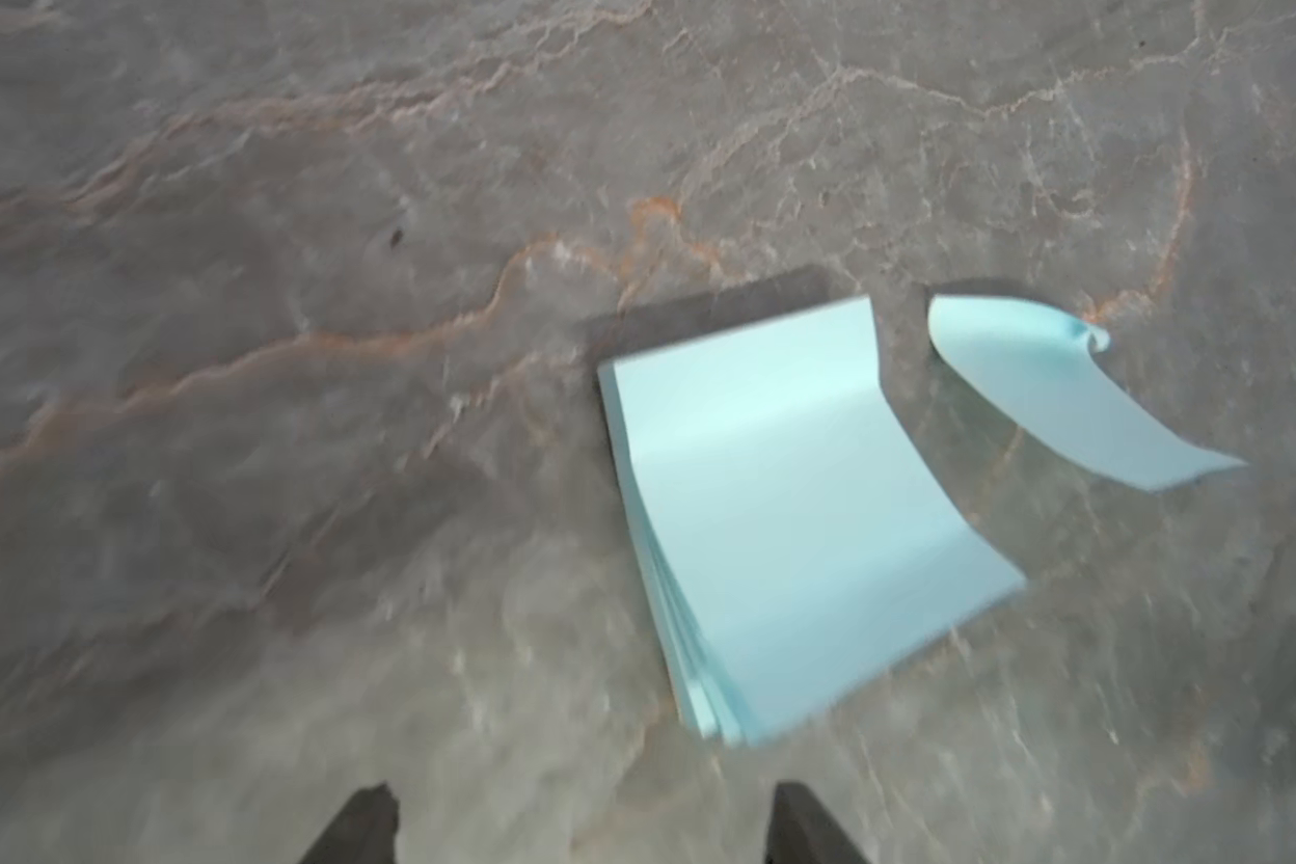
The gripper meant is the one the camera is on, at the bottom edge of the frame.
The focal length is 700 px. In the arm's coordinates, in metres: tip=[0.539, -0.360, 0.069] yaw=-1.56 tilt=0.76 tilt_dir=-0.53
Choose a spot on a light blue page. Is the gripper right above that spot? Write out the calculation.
Light blue page: pixel (1019, 349)
Spot straight below the gripper: (470, 748)
Error right in the image ≈ 0.156 m
Error up in the image ≈ 0.086 m
Image right, in the arm's axes = (cos(yaw), sin(yaw)) = (cos(-1.56), sin(-1.56)) = (0.011, -1.000)
Image up, in the arm's axes = (-sin(yaw), cos(yaw)) = (1.000, 0.011)
Move = error right * image right + error up * image up = 0.156 * (0.011, -1.000) + 0.086 * (1.000, 0.011) = (0.088, -0.155) m
New position = tip + move = (0.539, -0.360) + (0.088, -0.155) = (0.627, -0.515) m
Distance to move = sqrt(0.088^2 + (-0.155)^2) = 0.178 m
Lined up (within 0.02 m)? 0.178 >= 0.02, so no
